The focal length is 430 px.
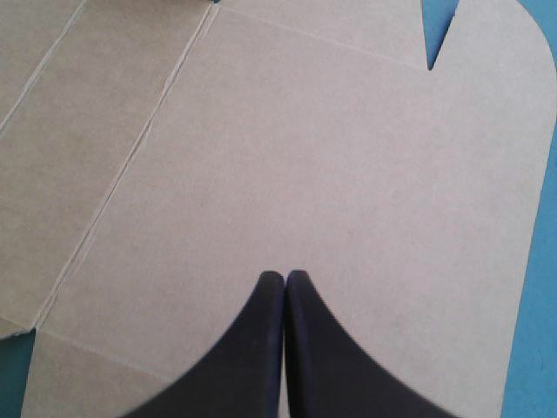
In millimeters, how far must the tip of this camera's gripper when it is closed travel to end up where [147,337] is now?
179

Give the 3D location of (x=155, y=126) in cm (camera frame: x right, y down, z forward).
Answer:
(-9.1, -4.6, 32.1)

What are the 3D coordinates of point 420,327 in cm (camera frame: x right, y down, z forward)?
(9.2, 9.0, 28.0)

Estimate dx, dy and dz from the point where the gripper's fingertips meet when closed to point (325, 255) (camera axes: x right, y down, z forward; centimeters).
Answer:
(3.2, 1.4, 17.1)

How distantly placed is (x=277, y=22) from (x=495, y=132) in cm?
19.7

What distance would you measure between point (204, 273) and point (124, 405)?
3.45 inches

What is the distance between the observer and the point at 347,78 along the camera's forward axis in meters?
0.35

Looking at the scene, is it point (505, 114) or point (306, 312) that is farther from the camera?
point (505, 114)

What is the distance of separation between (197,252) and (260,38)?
0.18m

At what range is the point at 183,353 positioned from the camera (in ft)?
0.88

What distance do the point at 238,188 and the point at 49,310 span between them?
142 mm

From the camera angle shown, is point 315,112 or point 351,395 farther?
point 315,112

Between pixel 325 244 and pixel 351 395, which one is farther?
pixel 325 244

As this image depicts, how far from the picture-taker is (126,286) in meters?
0.28

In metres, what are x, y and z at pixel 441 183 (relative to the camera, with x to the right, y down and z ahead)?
(0.121, -0.004, 0.318)

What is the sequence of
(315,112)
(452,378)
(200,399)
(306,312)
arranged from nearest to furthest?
(200,399) < (306,312) < (452,378) < (315,112)

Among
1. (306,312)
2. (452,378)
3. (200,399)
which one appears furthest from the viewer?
(452,378)

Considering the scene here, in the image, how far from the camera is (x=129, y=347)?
26.7cm

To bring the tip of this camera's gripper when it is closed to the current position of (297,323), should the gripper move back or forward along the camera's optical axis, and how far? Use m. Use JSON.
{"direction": "back", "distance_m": 0.032}

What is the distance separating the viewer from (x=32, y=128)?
1.035ft

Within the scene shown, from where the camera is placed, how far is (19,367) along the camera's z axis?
26.0 cm

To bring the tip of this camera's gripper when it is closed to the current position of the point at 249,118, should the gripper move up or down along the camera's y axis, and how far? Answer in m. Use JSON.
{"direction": "up", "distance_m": 0.085}

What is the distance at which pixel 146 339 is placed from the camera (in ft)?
0.88

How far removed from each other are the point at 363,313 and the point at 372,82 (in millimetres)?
181

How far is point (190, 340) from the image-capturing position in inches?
10.63

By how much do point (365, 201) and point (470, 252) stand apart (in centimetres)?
7.9

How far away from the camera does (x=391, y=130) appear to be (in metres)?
0.33
